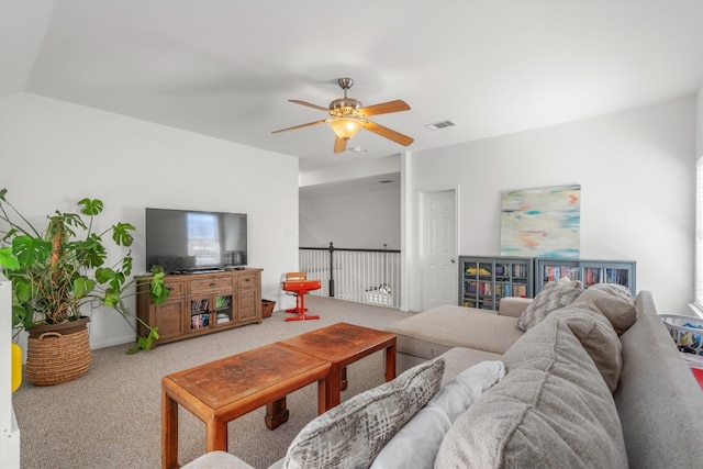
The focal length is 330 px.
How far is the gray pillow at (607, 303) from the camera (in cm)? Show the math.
Opposite edges: (584, 289), (633, 325)
Physical size ≈ 30.2 cm
Apparent size = √((633 − 584)² + (325 − 289)²) = 61 px
Distance = focal length × physical size ÷ apparent size = 330 × 30.2 ÷ 61 = 163.4 cm
